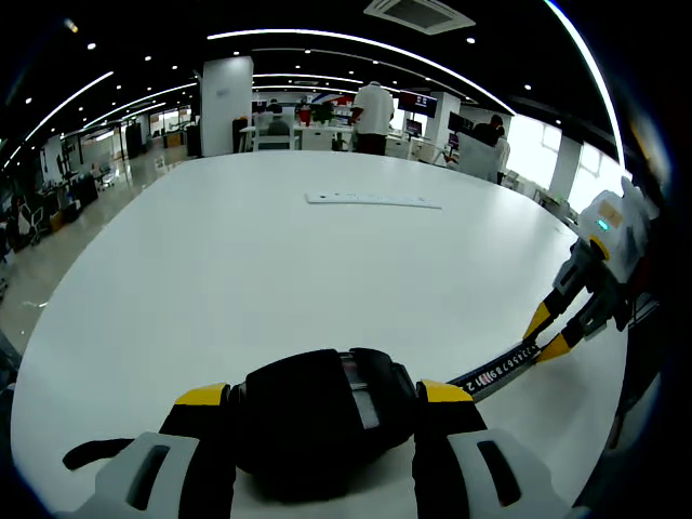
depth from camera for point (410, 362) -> Approximately 16.3 cm.
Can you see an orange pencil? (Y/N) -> N
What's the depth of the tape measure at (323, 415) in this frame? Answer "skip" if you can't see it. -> Looks like 6.6 cm.
